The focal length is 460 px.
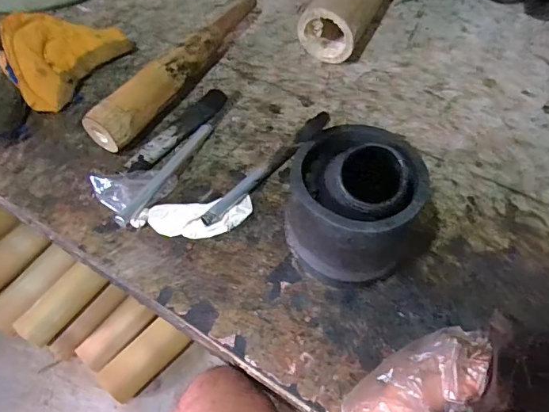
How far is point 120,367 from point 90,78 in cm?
56.9

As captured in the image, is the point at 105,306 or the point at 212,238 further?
the point at 105,306

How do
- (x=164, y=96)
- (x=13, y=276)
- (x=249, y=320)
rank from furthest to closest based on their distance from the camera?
(x=13, y=276) > (x=164, y=96) > (x=249, y=320)

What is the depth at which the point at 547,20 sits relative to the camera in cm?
60.3

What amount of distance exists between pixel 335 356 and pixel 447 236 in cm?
16.3

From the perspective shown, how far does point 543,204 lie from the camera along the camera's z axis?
46.7 cm

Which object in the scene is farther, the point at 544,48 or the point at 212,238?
the point at 544,48

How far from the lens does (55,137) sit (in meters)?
0.52

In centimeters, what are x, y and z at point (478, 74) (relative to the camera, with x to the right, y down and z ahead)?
(24.0, -15.4, 56.5)

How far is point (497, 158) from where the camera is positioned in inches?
19.49

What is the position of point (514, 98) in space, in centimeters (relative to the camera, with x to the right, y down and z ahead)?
(27.1, -12.1, 54.3)

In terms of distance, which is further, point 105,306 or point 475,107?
point 105,306

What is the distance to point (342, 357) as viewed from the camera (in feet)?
1.26

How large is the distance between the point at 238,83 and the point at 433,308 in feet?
1.11

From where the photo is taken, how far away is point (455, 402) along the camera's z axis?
0.28m

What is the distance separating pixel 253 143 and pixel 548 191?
307 millimetres

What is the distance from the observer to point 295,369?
1.237ft

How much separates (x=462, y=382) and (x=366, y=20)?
42.3cm

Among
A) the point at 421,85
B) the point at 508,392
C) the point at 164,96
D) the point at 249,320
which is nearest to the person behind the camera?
the point at 508,392

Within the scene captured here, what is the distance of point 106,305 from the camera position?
90.3 cm

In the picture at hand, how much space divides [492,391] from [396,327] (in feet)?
0.39

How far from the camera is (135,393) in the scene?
85.6cm

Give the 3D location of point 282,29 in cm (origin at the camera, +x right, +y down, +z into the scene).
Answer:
(0.9, -23.5, 62.4)
